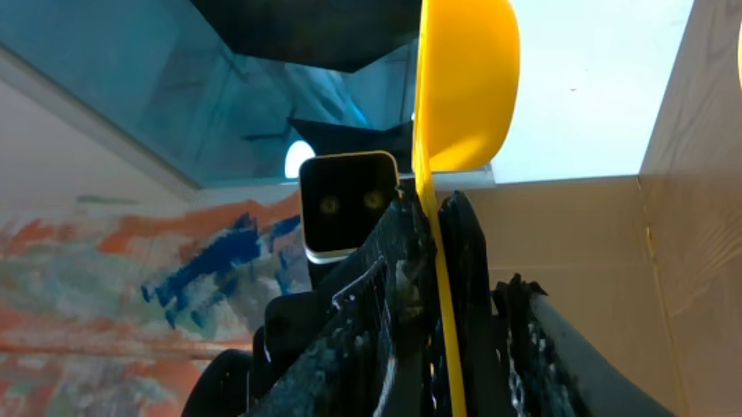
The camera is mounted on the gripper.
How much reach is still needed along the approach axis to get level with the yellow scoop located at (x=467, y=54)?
around 4.8 cm
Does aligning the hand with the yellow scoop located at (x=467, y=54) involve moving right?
yes
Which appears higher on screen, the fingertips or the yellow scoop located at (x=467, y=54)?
the yellow scoop located at (x=467, y=54)
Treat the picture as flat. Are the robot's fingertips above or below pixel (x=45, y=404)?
above
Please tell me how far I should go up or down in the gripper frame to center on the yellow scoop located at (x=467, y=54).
up 4.8 cm
